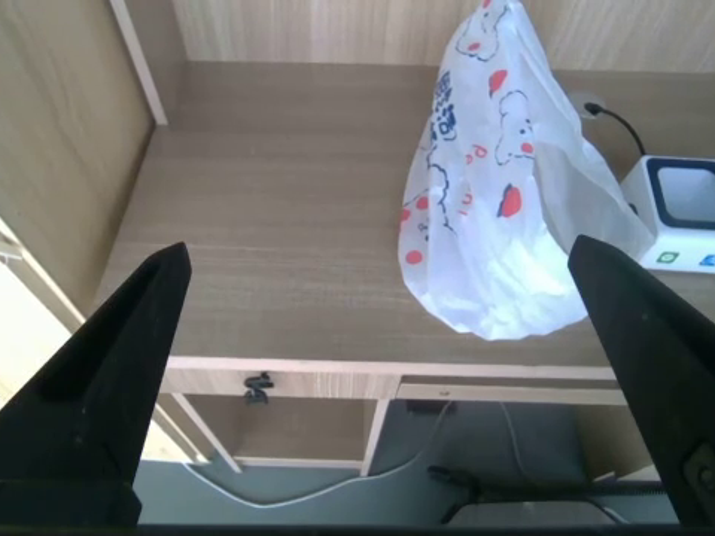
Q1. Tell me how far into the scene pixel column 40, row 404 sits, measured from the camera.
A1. 3.0 in from the camera.

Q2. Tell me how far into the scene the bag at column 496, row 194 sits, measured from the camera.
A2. 17.2 in from the camera.

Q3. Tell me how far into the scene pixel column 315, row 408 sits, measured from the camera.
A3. 40.9 in from the camera.

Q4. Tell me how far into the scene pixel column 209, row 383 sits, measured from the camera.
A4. 21.3 in from the camera.

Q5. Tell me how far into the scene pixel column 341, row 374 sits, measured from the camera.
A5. 20.9 in from the camera.

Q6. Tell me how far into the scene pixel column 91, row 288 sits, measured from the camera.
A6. 20.6 in from the camera.

